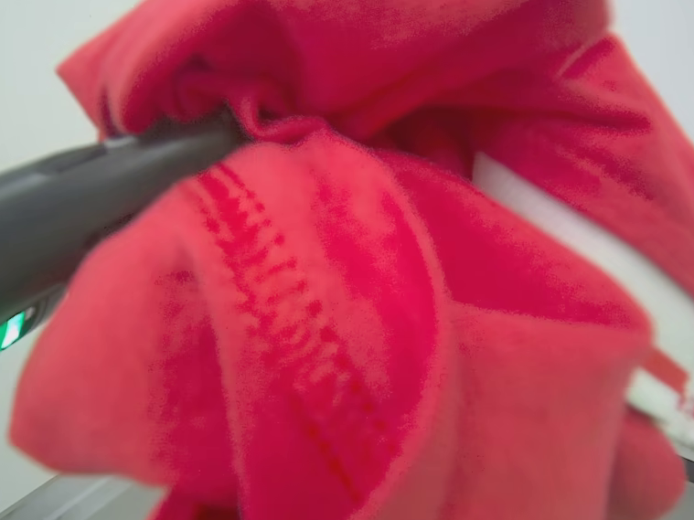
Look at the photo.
Query: What's the camera's distance to the surface at <45, 114>?
Result: The depth is 61.8cm.
Query: Which is farther from the spot the photo was taken from, the surface at <630, 5> or the surface at <40, 131>?
Result: The surface at <40, 131>, I'd say.
Query: Ranking the surface at <5, 503> and the surface at <627, 21> by distance from the camera, which comes out farther?
Result: the surface at <5, 503>
Query: How far is the surface at <5, 503> from the surface at <630, 5>?
Result: They're about 102.6cm apart.
